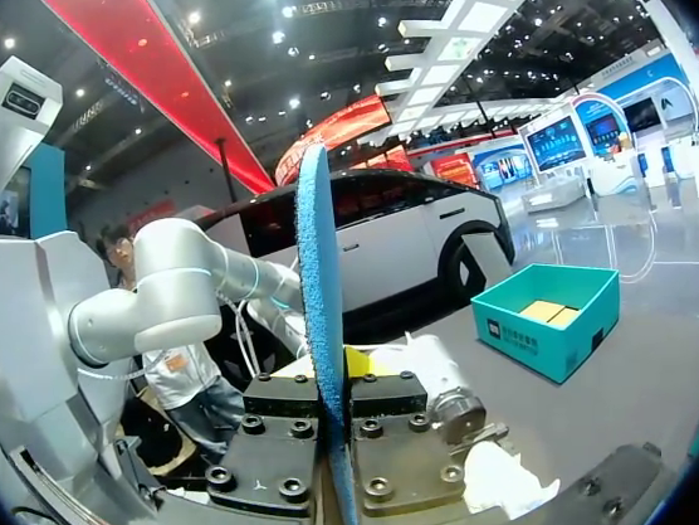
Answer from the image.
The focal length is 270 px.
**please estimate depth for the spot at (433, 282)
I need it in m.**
~2.799 meters

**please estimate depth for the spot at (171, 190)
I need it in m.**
~5.411 meters

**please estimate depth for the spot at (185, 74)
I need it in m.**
~3.441 meters

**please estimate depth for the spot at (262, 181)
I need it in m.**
~6.836 meters

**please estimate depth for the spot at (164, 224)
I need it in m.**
~0.324 meters

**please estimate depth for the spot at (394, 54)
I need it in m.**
~5.360 meters

